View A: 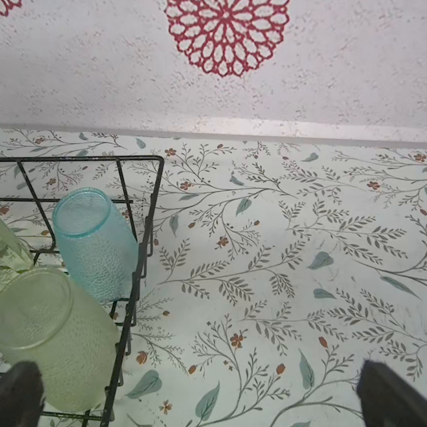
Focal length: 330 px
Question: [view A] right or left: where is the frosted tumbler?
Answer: left

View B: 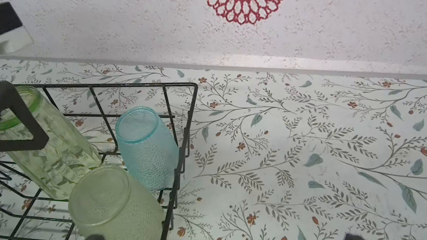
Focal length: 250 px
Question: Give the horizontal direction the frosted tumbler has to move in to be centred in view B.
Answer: right

